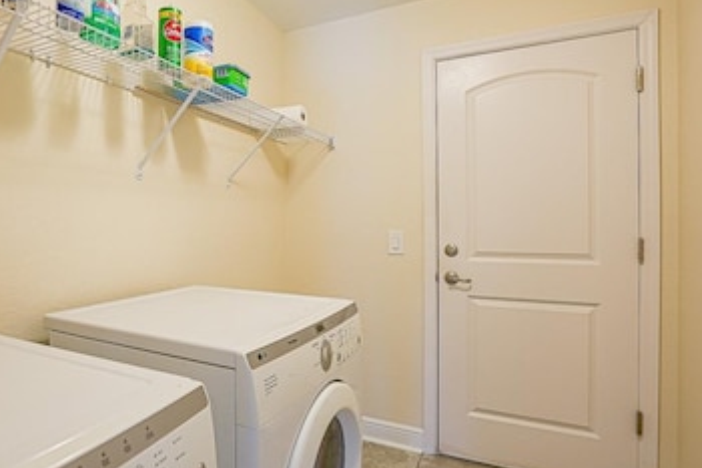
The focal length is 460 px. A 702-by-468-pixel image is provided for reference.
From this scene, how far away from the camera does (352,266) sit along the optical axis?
8.62 feet

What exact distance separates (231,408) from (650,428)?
6.79 ft

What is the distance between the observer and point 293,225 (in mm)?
2705

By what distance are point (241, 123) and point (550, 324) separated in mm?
1704

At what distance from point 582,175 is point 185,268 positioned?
179cm

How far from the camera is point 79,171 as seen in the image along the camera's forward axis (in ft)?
4.17

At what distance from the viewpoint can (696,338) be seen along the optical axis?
6.81 ft

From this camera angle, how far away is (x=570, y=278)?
2.38m

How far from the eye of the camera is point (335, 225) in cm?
264

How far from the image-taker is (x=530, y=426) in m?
2.43

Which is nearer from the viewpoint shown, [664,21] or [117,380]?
[117,380]

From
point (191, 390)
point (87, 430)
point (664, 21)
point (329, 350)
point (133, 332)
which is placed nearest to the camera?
point (87, 430)

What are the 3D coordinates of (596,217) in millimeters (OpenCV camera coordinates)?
(1009, -74, 2350)

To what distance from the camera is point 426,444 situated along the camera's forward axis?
2.53 metres

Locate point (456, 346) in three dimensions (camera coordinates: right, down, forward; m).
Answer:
(0.47, 0.56, 2.51)

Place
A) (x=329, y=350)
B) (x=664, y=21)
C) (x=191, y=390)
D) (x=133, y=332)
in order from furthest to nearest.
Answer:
(x=664, y=21) → (x=329, y=350) → (x=133, y=332) → (x=191, y=390)

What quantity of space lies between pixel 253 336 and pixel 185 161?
1.04m

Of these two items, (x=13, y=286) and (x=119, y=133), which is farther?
(x=119, y=133)

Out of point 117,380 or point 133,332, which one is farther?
point 133,332

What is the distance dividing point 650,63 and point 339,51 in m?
1.36

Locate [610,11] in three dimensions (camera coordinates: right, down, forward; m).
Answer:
(1.06, -0.97, 2.33)

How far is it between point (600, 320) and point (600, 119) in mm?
878

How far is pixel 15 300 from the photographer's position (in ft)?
3.51
